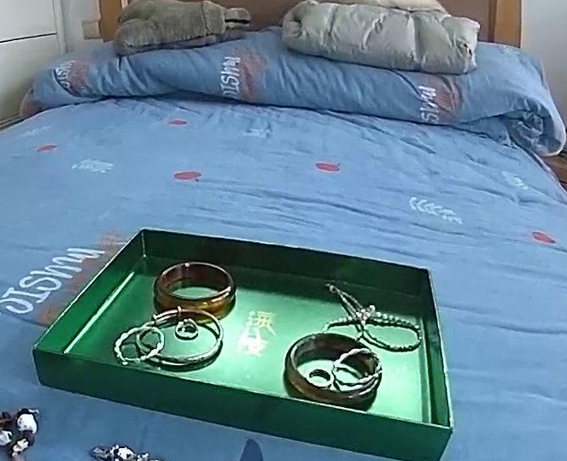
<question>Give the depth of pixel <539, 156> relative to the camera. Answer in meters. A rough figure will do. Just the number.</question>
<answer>1.36</answer>
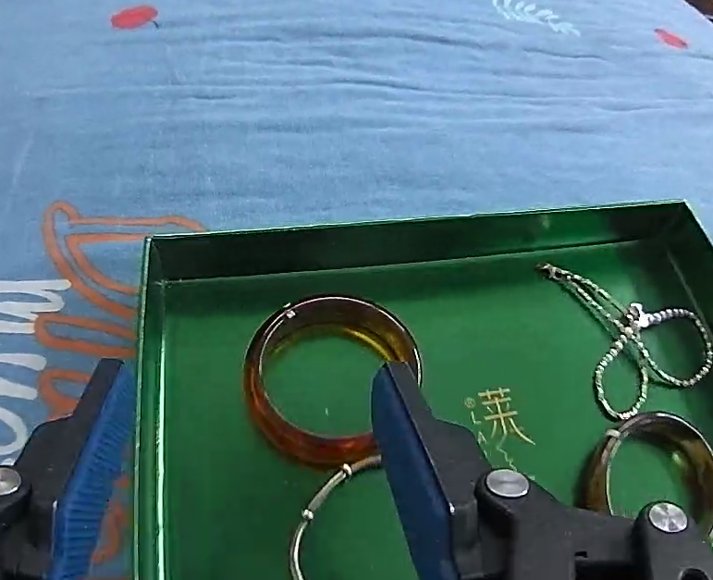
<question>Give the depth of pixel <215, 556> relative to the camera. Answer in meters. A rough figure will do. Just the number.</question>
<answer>0.19</answer>
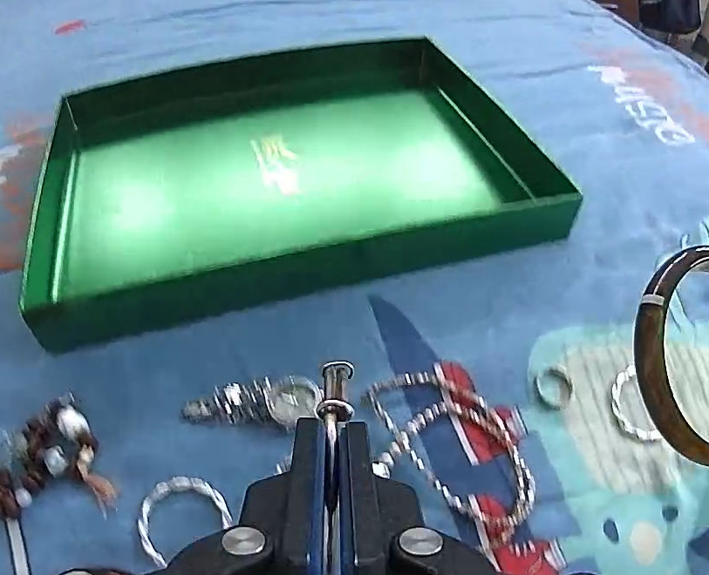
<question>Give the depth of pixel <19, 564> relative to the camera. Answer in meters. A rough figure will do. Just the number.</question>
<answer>0.18</answer>
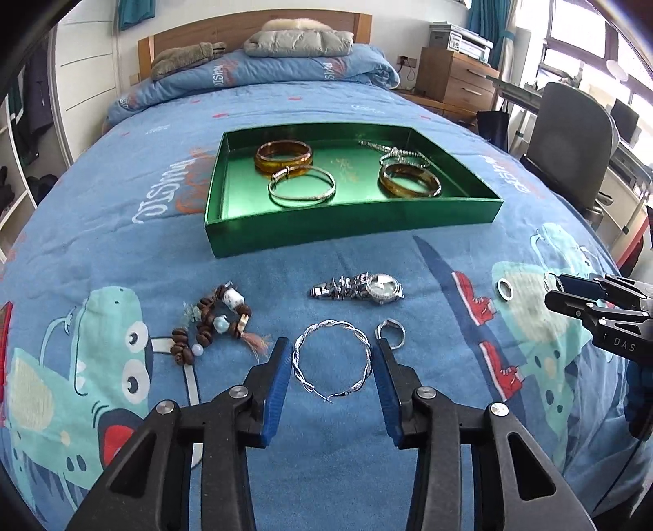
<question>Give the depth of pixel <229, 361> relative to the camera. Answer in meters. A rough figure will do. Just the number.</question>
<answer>0.14</answer>
